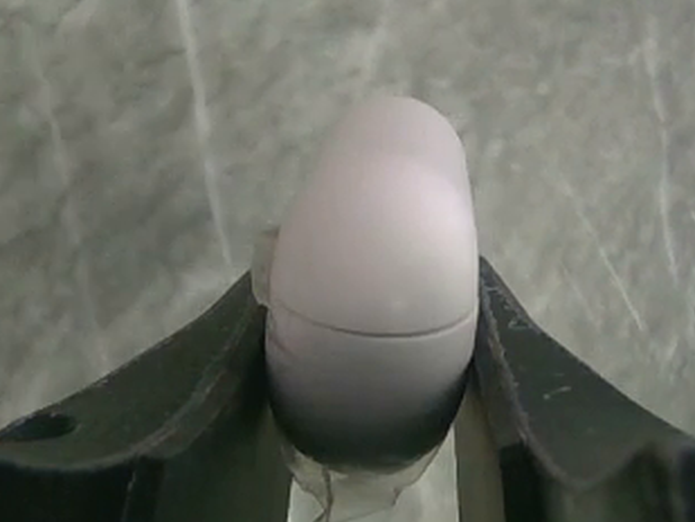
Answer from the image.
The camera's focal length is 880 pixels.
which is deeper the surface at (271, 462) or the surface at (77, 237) surface at (77, 237)
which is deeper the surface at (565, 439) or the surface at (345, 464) surface at (345, 464)
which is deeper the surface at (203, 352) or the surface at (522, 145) surface at (522, 145)
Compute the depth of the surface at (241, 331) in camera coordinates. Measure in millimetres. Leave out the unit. 107
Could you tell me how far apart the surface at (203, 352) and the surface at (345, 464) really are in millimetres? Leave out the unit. 20
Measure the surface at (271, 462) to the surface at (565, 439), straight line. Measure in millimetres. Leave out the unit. 48
